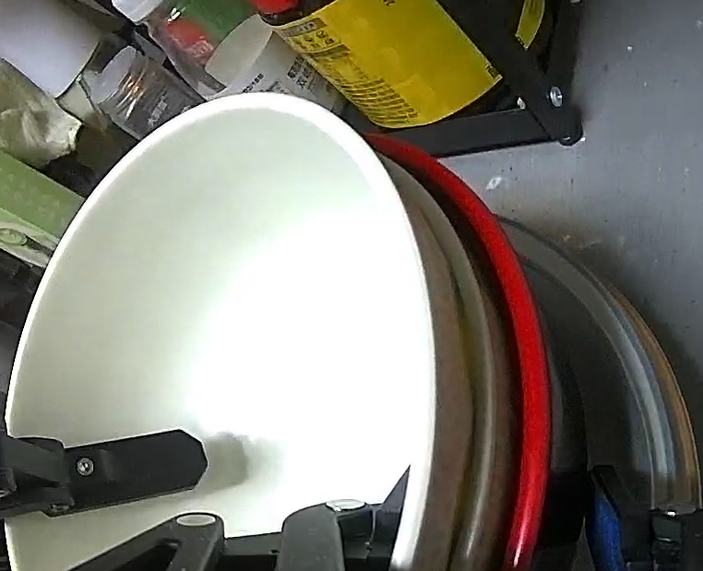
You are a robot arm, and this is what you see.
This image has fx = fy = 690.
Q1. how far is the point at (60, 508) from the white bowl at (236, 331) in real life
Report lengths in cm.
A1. around 7.2 cm

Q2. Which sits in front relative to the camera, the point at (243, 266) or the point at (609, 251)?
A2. the point at (243, 266)

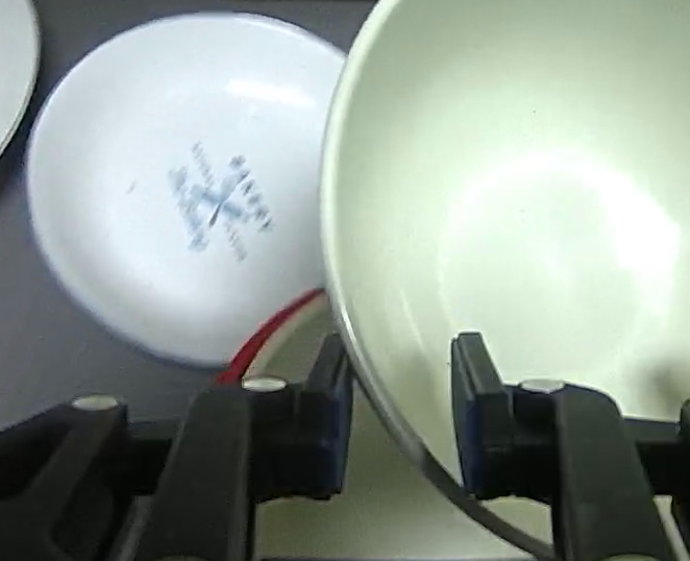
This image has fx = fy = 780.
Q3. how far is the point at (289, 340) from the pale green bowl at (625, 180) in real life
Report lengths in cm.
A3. around 11.1 cm

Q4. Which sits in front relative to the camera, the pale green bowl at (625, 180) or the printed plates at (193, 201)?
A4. the pale green bowl

